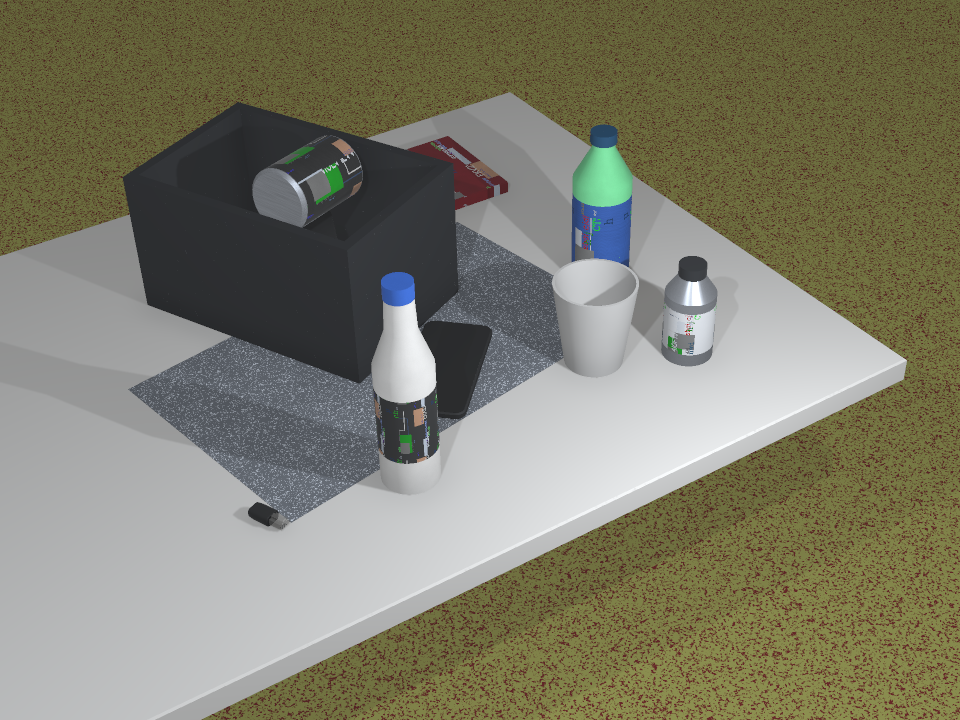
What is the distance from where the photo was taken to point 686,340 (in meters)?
1.576

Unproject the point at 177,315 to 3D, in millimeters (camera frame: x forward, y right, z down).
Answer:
(1694, -346, -51)

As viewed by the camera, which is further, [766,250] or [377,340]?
[766,250]

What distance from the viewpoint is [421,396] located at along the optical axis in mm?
1377

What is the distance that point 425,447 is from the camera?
1415mm

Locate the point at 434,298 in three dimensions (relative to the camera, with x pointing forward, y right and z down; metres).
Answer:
(1.675, -0.051, -0.070)

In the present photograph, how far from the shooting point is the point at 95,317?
1.697m

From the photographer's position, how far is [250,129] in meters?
1.742

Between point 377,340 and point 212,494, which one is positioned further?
point 377,340

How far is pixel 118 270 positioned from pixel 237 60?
214.9 centimetres

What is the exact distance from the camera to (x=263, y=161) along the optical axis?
1759 millimetres

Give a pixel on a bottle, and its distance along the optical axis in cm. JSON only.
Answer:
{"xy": [689, 314], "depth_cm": 155.5}

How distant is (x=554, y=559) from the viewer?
7.697 feet

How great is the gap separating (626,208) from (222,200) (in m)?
0.480

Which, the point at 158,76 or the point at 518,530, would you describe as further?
the point at 158,76

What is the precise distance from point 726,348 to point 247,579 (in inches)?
23.23

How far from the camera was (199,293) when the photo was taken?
1.650m

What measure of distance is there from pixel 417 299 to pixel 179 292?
0.890 ft
